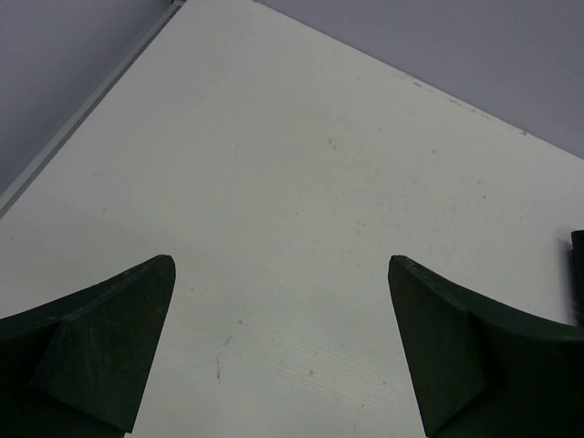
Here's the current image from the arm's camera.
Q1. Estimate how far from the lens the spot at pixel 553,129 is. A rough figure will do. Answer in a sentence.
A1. The spot at pixel 553,129 sits about 66 cm away.

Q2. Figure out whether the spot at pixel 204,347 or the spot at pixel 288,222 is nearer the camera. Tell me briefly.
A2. Closer: the spot at pixel 204,347

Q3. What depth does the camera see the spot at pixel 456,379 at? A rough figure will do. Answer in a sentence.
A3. Its depth is about 9 cm.

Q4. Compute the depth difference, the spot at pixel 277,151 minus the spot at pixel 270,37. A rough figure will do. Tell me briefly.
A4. Just about -9 cm.

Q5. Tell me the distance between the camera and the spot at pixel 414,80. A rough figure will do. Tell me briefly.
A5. About 61 cm from the camera.

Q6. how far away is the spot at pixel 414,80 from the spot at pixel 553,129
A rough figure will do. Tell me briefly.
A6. Roughly 29 cm.

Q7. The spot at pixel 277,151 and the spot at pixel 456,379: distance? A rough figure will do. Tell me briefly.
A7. Close to 41 cm.

